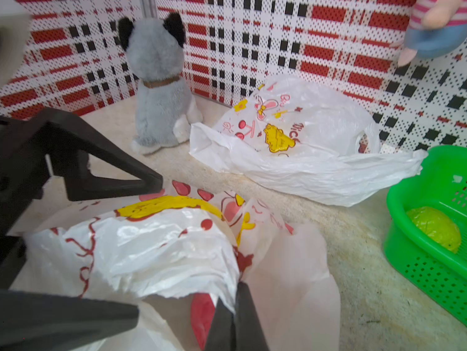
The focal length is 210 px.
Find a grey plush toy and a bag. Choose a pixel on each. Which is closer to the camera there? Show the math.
Grey plush toy: pixel (153, 39), depth ≈ 38.8 cm
Bag: pixel (289, 136), depth ≈ 43.0 cm
Compare the depths: 38.8 < 43.0
Closer: grey plush toy
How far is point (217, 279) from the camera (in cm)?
8.8
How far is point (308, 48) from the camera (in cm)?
48.9
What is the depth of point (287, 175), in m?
0.327
